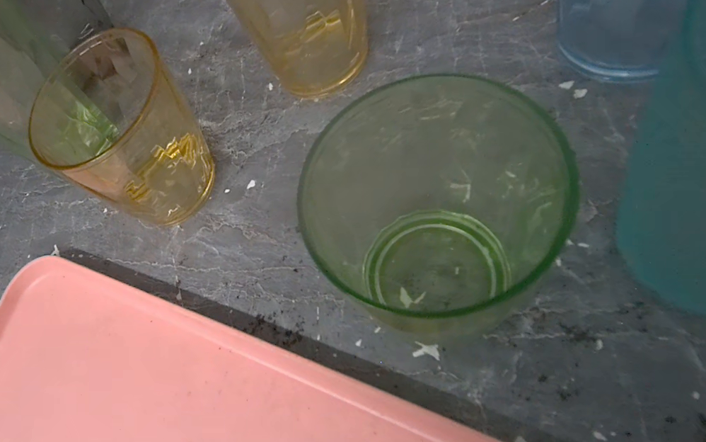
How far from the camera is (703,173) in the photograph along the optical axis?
152mm

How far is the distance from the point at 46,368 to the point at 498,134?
0.904 feet

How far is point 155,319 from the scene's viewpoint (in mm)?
261

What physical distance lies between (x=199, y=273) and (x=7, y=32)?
17.1 cm

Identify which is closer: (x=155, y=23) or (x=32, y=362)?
(x=32, y=362)

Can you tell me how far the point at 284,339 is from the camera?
0.813ft

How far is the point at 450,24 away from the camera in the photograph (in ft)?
1.01

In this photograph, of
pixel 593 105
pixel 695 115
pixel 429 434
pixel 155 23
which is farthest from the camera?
pixel 155 23

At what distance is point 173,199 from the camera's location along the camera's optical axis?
10.28 inches

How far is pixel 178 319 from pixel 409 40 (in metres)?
0.21

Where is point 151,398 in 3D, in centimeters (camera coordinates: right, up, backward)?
(-11.0, -9.2, -24.3)

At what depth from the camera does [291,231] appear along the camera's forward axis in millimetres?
272

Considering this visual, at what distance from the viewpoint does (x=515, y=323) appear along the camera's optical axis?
9.29 inches

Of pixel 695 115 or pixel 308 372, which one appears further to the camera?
pixel 308 372

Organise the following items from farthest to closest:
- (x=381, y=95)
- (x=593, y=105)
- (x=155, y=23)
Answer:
1. (x=155, y=23)
2. (x=593, y=105)
3. (x=381, y=95)

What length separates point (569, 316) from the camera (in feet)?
0.77

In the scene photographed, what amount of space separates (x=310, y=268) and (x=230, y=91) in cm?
14.1

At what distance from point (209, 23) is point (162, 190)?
0.17 m

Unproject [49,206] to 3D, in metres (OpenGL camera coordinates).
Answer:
(-0.229, 0.011, -0.316)

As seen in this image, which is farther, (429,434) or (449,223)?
(449,223)

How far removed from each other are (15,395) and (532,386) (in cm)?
28.6

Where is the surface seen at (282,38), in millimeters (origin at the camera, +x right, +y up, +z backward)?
(-39, 91, -254)

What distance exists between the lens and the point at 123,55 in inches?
9.59
